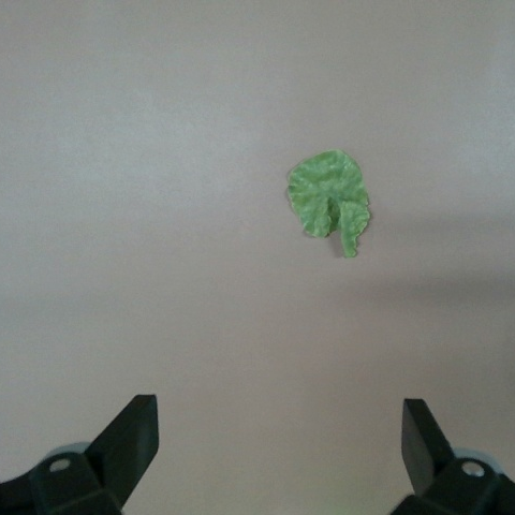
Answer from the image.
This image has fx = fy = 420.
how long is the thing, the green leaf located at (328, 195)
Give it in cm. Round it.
Roughly 14 cm at its longest.
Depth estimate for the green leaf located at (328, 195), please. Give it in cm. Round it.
Roughly 55 cm from the viewpoint.
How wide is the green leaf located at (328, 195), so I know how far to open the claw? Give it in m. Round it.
My estimate is 0.09 m.
